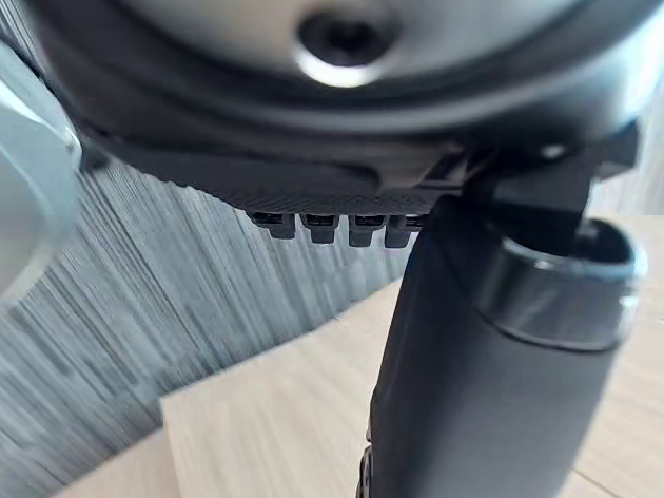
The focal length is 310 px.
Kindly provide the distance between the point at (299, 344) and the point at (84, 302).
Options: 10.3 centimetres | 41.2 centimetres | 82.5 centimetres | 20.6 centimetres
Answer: 41.2 centimetres
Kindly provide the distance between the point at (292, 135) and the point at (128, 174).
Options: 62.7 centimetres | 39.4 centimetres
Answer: 62.7 centimetres
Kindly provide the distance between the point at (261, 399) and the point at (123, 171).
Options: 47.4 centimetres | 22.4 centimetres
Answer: 47.4 centimetres
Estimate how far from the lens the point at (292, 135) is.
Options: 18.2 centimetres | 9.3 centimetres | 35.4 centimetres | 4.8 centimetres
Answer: 4.8 centimetres
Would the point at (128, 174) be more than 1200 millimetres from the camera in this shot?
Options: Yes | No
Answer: No
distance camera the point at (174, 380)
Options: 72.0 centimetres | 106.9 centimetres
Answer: 72.0 centimetres
